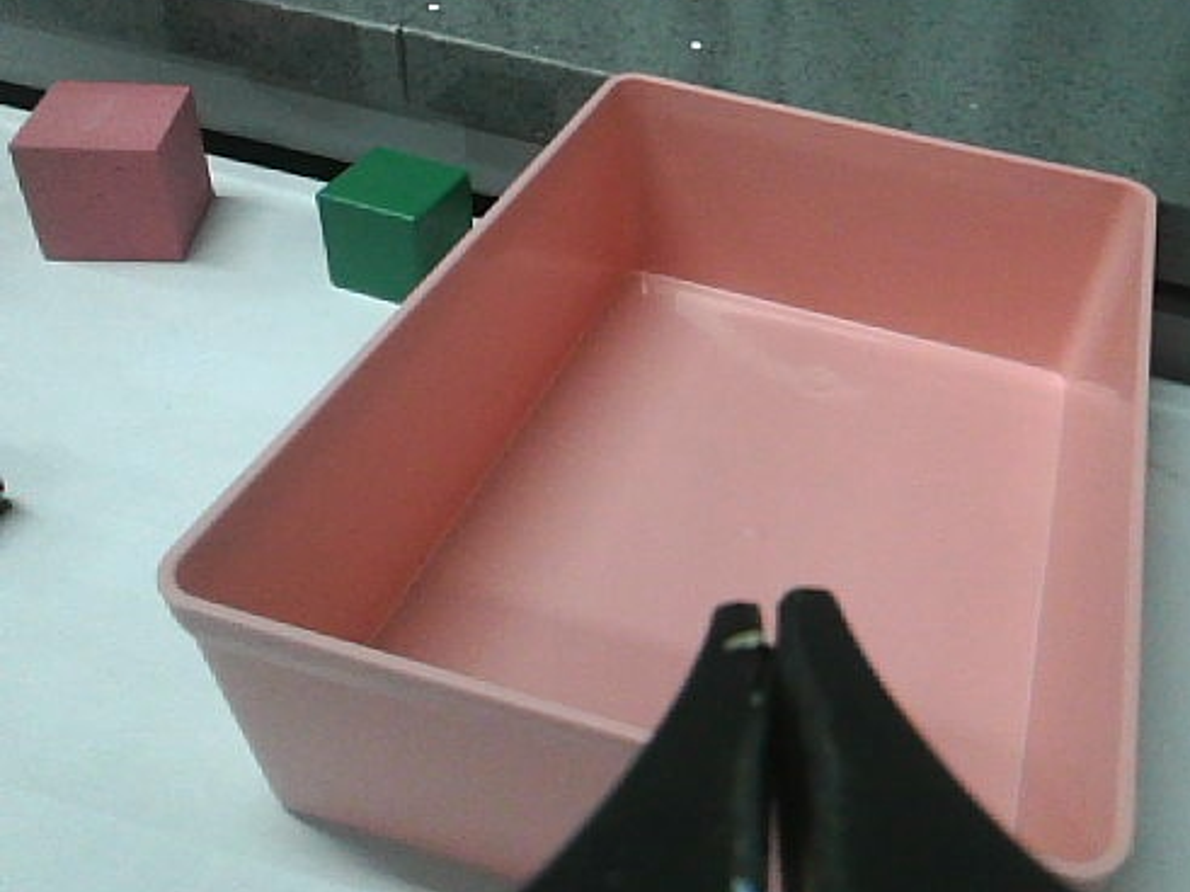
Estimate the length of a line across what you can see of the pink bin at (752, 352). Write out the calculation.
True size ~ 25.3 cm
Edge pixels: (256, 467), (1140, 495)
Size in the image = sqrt((1140 - 256)**2 + (495 - 467)**2) = 884 px
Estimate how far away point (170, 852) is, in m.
0.344
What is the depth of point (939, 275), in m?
0.543
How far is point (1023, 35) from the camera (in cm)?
64.3
